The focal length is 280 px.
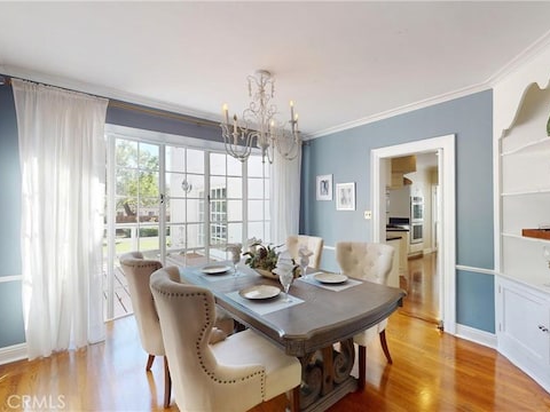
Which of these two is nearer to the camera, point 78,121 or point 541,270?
point 541,270

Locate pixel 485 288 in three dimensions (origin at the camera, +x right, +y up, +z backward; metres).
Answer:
(2.04, -0.80, -2.49)

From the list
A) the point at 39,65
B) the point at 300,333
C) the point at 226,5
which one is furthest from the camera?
the point at 39,65

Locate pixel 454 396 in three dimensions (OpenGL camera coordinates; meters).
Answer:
(1.25, -1.32, -1.81)

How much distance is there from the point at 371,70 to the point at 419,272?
167 inches

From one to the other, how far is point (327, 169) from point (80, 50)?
3.09 m

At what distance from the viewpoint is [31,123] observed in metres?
2.73

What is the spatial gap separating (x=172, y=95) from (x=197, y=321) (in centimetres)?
263

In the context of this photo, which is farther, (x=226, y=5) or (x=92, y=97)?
(x=92, y=97)

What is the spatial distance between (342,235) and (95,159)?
3072 mm

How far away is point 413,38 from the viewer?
184 centimetres

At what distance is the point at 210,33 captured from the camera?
1.95 metres

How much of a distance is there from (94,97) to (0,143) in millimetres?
822

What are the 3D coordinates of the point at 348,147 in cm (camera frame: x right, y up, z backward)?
(109, 85, -394)

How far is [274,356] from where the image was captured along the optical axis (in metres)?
1.58

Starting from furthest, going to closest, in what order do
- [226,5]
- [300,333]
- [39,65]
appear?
[39,65], [226,5], [300,333]

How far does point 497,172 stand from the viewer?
2313 mm

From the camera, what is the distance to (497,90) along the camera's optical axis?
2308 mm

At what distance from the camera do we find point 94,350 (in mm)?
2771

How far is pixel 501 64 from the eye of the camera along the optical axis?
2088 millimetres

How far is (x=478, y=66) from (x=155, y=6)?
2.41 meters

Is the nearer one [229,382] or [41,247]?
[229,382]

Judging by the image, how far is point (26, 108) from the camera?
8.85 ft
